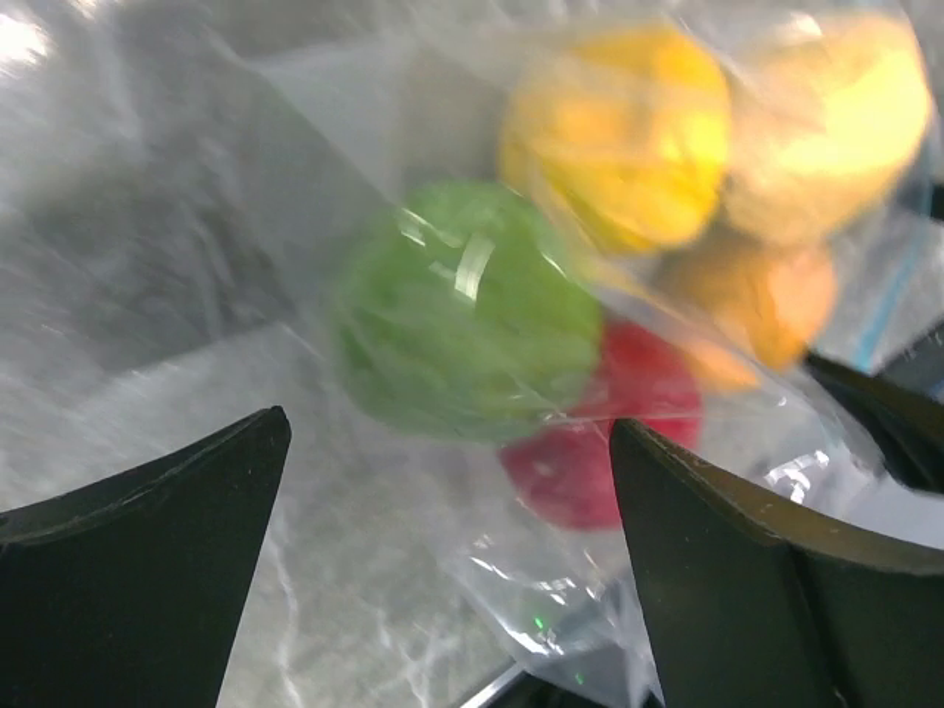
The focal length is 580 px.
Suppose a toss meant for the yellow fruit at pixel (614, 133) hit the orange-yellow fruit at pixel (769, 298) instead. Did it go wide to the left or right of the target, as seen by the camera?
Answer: Right.
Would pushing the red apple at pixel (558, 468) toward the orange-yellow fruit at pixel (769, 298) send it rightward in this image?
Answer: Yes.
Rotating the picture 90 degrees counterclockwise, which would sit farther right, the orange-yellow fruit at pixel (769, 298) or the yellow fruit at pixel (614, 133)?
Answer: The orange-yellow fruit.
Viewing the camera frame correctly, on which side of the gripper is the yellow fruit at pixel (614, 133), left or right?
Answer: Right.
